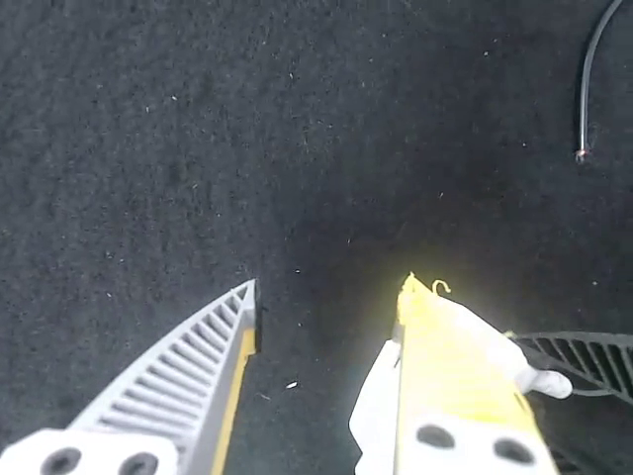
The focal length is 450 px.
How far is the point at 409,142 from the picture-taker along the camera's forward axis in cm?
16.6

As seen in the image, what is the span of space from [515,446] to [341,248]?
0.318 ft

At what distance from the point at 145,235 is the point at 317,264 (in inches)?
2.42

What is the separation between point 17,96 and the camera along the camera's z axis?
157 mm

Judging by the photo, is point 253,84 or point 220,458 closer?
point 220,458

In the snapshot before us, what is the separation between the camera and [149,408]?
0.269 ft

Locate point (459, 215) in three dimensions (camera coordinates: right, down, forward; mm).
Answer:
(57, -6, 166)

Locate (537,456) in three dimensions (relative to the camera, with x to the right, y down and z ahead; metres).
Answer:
(0.036, 0.035, 0.069)

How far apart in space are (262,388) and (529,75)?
152 millimetres

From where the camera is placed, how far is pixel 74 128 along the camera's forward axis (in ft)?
0.52

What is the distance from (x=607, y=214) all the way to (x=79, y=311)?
0.20 meters

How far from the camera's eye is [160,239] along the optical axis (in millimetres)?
158

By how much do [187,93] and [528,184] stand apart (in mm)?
130

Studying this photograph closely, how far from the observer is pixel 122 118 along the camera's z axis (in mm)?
159

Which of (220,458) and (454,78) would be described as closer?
(220,458)

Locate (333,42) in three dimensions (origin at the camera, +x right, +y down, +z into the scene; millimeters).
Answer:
(11, -69, 166)

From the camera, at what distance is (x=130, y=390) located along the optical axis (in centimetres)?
8.6

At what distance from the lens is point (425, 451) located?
0.07 meters

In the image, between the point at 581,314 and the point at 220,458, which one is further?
the point at 581,314

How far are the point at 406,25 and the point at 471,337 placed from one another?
0.399 feet

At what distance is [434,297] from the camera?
114 millimetres
